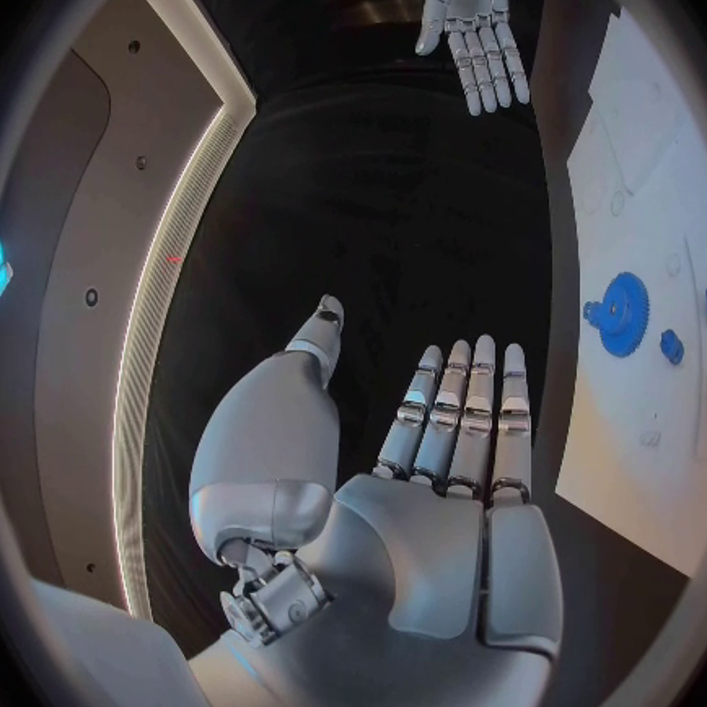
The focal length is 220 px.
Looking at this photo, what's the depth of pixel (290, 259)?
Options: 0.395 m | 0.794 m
0.794 m
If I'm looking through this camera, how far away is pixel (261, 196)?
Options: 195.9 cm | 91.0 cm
91.0 cm
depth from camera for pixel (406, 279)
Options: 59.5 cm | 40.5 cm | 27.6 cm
59.5 cm
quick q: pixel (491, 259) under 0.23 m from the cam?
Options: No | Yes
No
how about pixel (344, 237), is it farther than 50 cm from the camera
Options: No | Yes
Yes
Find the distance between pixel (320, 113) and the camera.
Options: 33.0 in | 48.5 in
33.0 in
